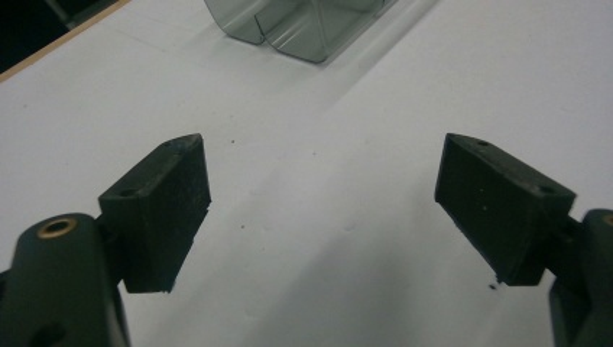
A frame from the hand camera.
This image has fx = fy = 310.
The distance between the lens and the point at 135,22 is thirty-two centimetres.
The point at 470,28 and the point at 450,112 are seven centimetres apart.
From the look of it, the point at 340,223 is thirteen centimetres from the camera.
The point at 340,223 lies at a distance from the point at 135,22 of about thirty-three centimetres.
The z-distance from the camera to the point at 191,239 is nine centimetres.
The 3D distance between the point at 191,239 and the point at 539,266 comes to nine centimetres.
Between the point at 470,28 and the point at 450,112, the lens is nearest to the point at 450,112.
The range from the camera to the point at 539,266 is seven centimetres.
